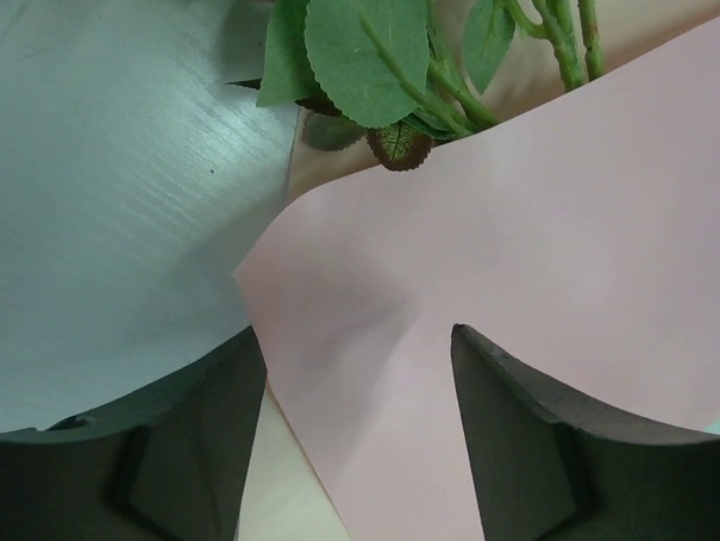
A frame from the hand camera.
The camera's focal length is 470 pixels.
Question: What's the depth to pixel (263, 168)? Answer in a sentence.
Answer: The camera sees pixel (263, 168) at a depth of 14.6cm.

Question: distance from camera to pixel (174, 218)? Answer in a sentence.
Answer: From where the picture was taken, pixel (174, 218) is about 14.1cm away.

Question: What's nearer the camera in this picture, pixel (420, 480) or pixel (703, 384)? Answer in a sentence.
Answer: The nearer to the camera, of pixel (420, 480) and pixel (703, 384), is pixel (420, 480).

